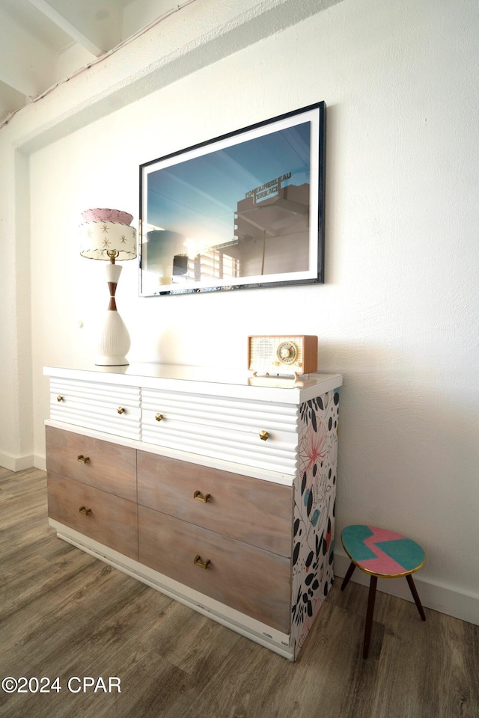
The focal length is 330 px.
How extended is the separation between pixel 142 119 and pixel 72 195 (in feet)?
2.62

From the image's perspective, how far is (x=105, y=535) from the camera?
1.52m

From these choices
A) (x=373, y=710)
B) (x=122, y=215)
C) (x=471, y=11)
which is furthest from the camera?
(x=122, y=215)

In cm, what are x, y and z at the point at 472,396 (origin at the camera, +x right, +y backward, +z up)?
(86, -123, -14)

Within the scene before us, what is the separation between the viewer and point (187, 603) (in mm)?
1305

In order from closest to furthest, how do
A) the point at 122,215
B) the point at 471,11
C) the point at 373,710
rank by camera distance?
the point at 373,710 → the point at 471,11 → the point at 122,215

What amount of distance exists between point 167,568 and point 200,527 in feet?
0.93

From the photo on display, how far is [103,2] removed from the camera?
1945 millimetres

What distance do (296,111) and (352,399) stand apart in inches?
51.5

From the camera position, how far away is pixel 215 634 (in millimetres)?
1182

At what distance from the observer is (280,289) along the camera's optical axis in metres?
1.60

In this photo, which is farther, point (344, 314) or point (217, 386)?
point (344, 314)

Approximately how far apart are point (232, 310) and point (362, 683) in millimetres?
1497

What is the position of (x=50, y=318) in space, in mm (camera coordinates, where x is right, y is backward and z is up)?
(-1495, -2643, 317)

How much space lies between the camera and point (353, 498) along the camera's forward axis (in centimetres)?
146

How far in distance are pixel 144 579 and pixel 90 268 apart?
6.50ft

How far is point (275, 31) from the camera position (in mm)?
1568

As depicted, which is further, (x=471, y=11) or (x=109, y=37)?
(x=109, y=37)

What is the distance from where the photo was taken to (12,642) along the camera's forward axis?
115cm

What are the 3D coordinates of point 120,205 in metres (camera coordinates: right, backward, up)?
(-0.79, -2.20, 1.01)

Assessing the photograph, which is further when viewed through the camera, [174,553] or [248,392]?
[174,553]

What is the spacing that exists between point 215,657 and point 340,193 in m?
1.81

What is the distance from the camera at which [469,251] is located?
121 centimetres
